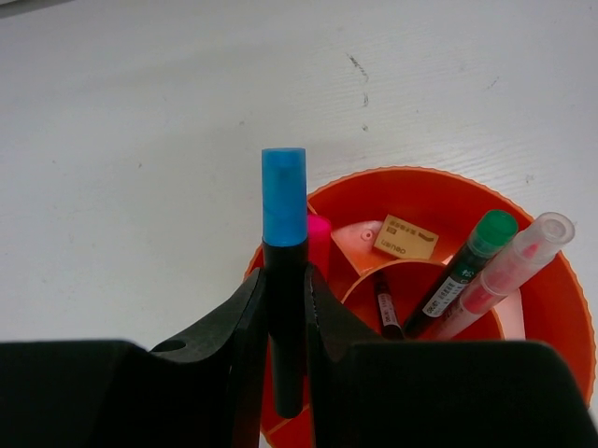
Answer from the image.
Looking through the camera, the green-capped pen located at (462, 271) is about 11.9 centimetres away.
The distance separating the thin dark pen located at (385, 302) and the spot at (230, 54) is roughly 22.6 centimetres.
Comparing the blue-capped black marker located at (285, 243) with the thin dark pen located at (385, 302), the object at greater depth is the thin dark pen.
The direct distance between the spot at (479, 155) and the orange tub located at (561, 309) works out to 12.7 centimetres.
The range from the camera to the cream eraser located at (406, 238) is 21.6 centimetres.
